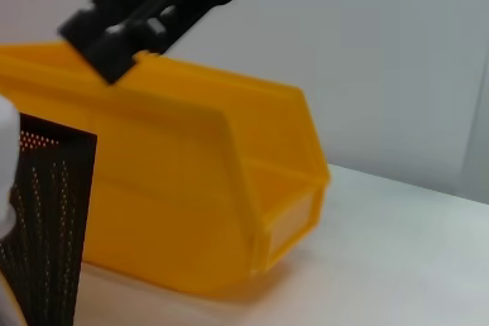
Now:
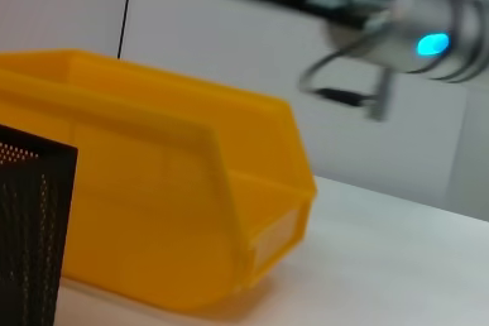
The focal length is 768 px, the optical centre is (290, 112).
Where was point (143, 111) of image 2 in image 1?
[159, 100]
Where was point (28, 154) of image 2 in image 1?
[49, 141]
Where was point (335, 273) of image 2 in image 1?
[349, 258]
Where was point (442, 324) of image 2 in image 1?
[456, 306]
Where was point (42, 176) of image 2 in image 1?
[63, 162]
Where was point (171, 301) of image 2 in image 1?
[189, 285]
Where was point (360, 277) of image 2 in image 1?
[374, 262]
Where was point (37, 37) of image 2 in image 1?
[54, 29]
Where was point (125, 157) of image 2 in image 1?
[142, 144]
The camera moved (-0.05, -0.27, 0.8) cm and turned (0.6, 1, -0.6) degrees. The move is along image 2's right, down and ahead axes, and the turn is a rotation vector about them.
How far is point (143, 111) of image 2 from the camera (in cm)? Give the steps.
Match in image 1: (159, 100)
Lens distortion: small
With the camera's turn undone = (159, 100) rotated by (-0.6, -1, 0.6) degrees = (145, 107)
Shift in y = 107 - 111 = -4 px, too small to triangulate
Estimated depth ≈ 43.5 cm
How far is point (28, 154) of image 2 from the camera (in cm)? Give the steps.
Match in image 1: (49, 141)
Lens distortion: small
With the camera's turn undone = (49, 141) rotated by (-0.6, -1, 0.6) degrees = (34, 147)
Shift in y = 147 - 154 = -7 px, too small to triangulate
Estimated depth ≈ 37.4 cm
